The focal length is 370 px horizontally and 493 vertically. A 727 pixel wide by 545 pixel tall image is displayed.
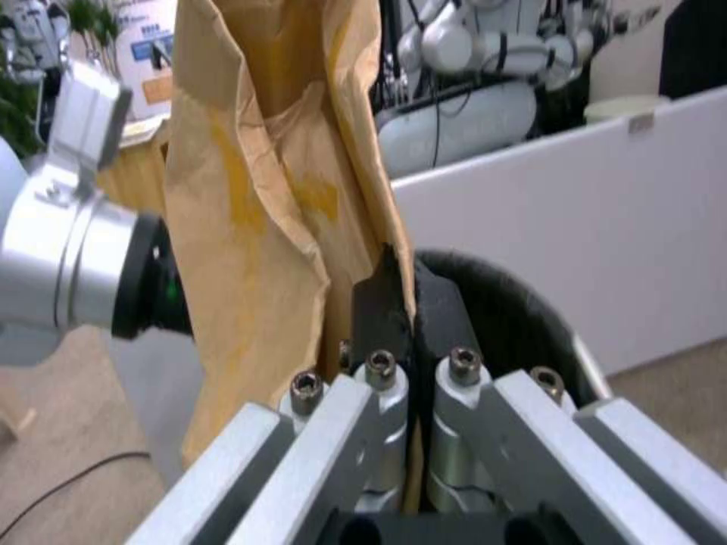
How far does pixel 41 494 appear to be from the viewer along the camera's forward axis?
2.632 ft

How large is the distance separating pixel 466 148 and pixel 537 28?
306mm

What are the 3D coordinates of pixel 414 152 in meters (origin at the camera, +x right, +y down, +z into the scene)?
(0.148, -0.266, 1.073)

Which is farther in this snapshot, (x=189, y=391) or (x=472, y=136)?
(x=472, y=136)

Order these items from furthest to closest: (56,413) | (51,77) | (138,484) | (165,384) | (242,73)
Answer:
(51,77), (56,413), (138,484), (165,384), (242,73)

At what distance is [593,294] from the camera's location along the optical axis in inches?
27.34

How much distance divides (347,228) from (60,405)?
126.9 centimetres

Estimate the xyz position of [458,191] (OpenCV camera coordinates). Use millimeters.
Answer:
(150, -99, 583)

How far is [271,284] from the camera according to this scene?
150 millimetres

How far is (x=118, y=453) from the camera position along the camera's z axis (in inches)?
33.27

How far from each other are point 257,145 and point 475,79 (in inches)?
42.34

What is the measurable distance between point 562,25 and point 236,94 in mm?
1173

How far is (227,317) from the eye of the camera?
0.520 feet

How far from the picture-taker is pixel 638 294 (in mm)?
713

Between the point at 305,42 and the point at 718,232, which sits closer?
the point at 305,42

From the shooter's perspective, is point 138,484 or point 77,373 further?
point 77,373

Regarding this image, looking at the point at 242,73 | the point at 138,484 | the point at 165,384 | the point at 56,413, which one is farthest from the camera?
the point at 56,413

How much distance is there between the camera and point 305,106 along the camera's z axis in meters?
0.16

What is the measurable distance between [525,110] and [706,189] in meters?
0.55

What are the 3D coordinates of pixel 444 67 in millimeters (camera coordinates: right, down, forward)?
(216, -414, 981)

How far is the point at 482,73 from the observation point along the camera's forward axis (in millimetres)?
1057

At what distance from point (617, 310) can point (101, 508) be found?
3.533ft

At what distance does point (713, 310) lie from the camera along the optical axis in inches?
29.95
